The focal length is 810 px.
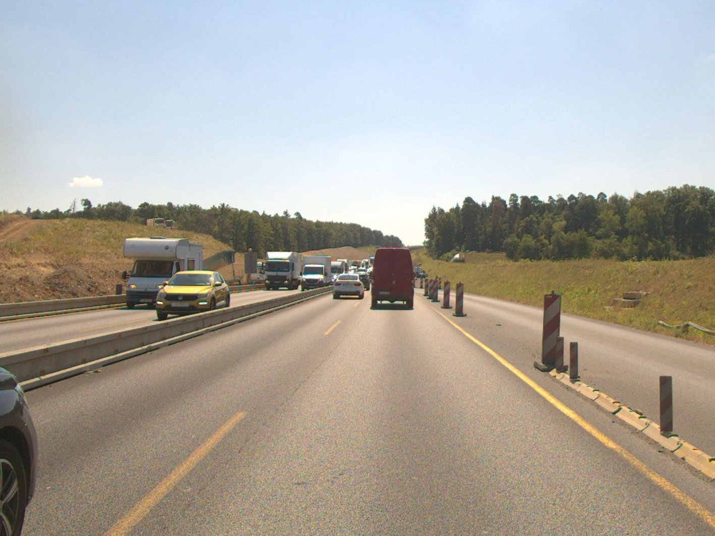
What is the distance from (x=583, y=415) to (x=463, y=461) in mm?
2687

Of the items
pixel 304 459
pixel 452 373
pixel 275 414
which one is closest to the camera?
pixel 304 459

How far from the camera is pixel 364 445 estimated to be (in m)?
7.28

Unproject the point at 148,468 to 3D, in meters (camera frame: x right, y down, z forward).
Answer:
(-1.64, 1.51, 6.53)

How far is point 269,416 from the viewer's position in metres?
8.90

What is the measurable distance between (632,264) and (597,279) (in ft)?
15.3

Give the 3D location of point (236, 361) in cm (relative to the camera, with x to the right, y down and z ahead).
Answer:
(-212, 157, 1450)

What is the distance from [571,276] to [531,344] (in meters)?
39.6

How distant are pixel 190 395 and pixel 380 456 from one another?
423 cm

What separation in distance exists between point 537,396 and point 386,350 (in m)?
6.45

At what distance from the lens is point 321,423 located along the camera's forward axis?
331 inches

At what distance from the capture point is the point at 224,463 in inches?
263

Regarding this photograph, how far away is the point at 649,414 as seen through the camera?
8976mm

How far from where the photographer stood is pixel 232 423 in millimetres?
8471

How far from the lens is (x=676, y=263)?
3956cm

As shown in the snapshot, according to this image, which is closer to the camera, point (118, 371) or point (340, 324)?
point (118, 371)

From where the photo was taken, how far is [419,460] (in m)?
6.90

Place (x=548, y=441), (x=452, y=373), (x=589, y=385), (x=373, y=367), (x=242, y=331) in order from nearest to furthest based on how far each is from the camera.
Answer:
(x=548, y=441), (x=589, y=385), (x=452, y=373), (x=373, y=367), (x=242, y=331)

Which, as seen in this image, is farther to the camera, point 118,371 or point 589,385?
point 118,371

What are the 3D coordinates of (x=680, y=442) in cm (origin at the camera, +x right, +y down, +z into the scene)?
(294, 151, 723)

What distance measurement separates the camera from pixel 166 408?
9427 mm

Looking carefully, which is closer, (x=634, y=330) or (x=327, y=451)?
(x=327, y=451)

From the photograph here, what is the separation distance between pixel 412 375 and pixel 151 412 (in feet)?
14.6
